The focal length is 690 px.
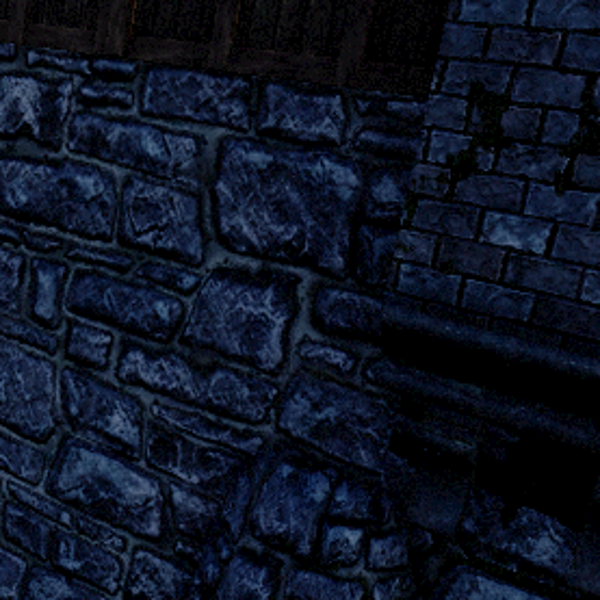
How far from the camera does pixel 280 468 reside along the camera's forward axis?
4.72 meters

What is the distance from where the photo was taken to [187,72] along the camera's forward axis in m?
5.22

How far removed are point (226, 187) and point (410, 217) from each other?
1.65 meters

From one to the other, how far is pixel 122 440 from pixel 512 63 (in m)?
4.03

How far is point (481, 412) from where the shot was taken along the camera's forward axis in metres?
3.89

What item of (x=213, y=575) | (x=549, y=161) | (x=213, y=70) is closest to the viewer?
(x=549, y=161)

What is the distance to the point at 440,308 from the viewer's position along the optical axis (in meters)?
3.94

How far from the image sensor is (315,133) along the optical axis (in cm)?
477

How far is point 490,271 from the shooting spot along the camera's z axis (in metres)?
3.80

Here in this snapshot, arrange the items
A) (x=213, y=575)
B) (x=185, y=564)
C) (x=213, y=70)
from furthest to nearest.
(x=185, y=564)
(x=213, y=70)
(x=213, y=575)

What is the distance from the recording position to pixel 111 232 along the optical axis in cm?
561

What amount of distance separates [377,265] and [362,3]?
1657 millimetres

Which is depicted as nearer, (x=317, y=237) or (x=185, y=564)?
(x=317, y=237)

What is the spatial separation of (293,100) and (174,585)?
12.6ft

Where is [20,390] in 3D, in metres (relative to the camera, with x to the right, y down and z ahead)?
(-2.48, 0.82, 6.16)

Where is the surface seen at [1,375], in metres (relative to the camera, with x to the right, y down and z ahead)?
(-2.69, 0.70, 6.27)

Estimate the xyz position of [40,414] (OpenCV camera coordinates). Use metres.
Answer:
(-2.28, 1.02, 6.07)

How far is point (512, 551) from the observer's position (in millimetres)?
4269

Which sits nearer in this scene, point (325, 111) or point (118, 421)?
point (325, 111)

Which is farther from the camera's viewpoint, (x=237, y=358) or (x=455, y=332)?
(x=237, y=358)

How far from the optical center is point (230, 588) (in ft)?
14.7

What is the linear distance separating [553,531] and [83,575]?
398 centimetres

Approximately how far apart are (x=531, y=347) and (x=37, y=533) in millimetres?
4747
